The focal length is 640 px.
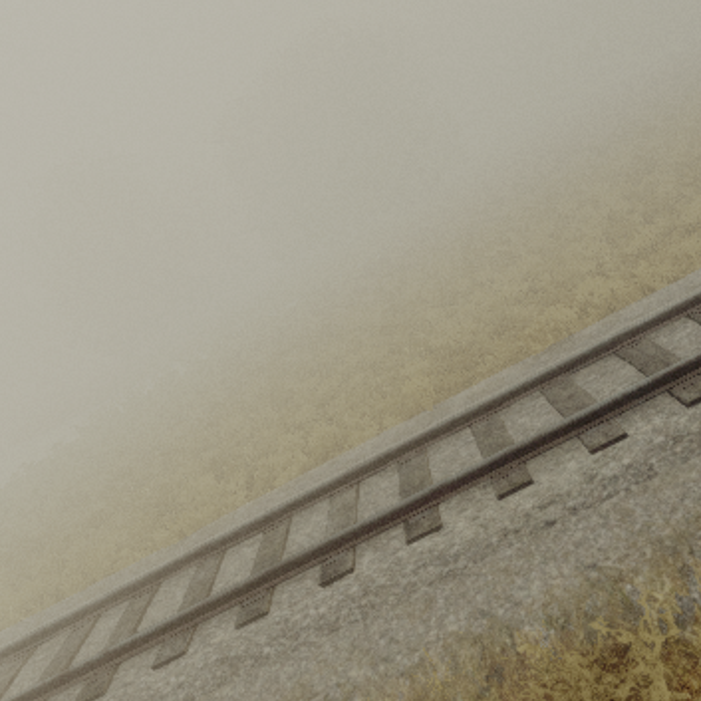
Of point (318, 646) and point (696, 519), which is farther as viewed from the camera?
point (318, 646)

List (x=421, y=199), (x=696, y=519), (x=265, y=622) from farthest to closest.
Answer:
1. (x=421, y=199)
2. (x=265, y=622)
3. (x=696, y=519)

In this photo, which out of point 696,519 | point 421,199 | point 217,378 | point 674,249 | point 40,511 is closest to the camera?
point 696,519

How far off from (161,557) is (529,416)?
6.65m

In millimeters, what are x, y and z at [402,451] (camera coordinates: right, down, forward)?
(696, 1326, 9106)

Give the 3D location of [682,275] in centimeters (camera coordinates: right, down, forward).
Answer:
(565, -135, 1088)

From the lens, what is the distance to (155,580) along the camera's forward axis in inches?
384

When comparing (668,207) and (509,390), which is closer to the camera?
(509,390)

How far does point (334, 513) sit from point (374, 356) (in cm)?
733

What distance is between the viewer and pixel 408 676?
5.89 meters

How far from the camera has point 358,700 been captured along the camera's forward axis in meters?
5.96

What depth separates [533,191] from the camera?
89.1ft

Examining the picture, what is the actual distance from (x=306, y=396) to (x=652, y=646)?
11231 mm

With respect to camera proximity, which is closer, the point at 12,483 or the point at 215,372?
the point at 215,372

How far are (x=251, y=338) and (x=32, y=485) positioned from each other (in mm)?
11657

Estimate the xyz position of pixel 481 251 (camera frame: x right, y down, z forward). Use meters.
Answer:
(4.27, -3.36, 20.69)

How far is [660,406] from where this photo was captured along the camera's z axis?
7017 millimetres

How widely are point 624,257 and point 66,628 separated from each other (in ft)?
39.1

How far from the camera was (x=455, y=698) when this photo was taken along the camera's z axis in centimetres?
565

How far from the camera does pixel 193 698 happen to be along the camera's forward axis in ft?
23.4

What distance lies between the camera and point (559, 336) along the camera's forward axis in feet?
35.3
